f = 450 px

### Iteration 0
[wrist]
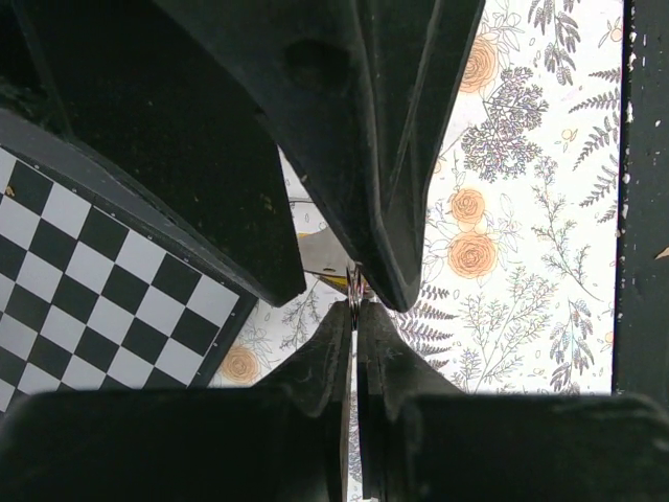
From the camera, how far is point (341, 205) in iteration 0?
I'd estimate 7.8 centimeters.

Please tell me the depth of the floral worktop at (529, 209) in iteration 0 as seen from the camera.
Its depth is about 34.5 centimeters.


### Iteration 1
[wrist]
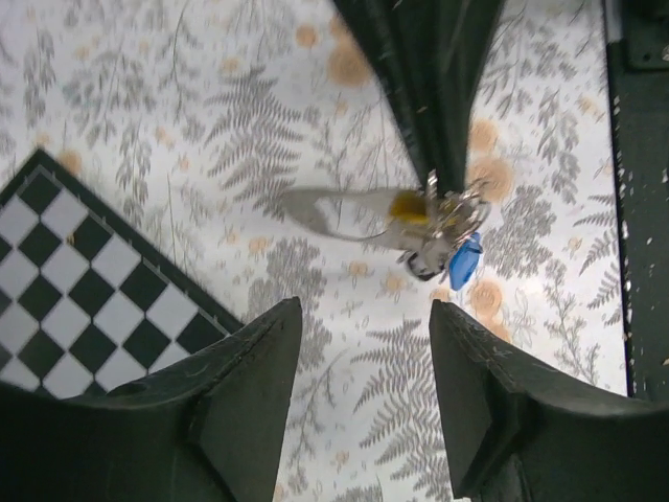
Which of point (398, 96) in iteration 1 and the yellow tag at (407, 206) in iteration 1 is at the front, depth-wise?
Point (398, 96) in iteration 1 is closest.

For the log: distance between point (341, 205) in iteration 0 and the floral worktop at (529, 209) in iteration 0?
Estimated: 30.9 centimeters.

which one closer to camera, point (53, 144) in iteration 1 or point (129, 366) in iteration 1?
Point (129, 366) in iteration 1, I think.

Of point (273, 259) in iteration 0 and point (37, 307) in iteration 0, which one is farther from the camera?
Looks like point (37, 307) in iteration 0.

